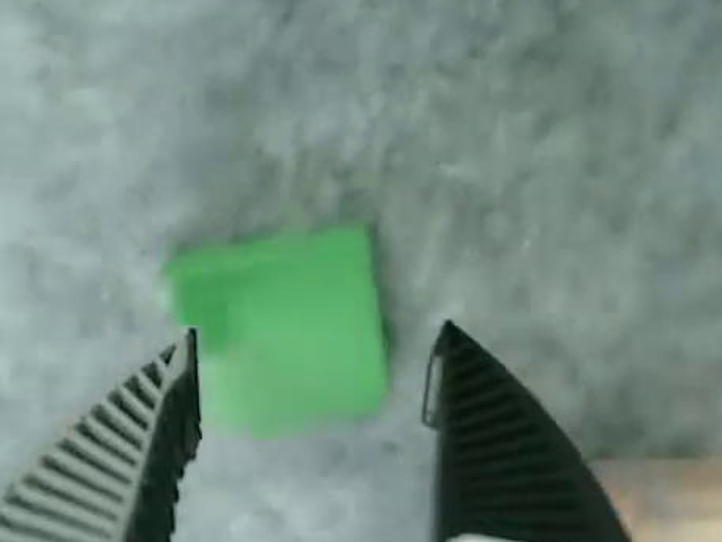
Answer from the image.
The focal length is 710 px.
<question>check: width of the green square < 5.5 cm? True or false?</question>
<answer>True.</answer>
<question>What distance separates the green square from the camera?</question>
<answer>12.7 cm.</answer>
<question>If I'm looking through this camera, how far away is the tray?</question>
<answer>14.6 cm, roughly.</answer>
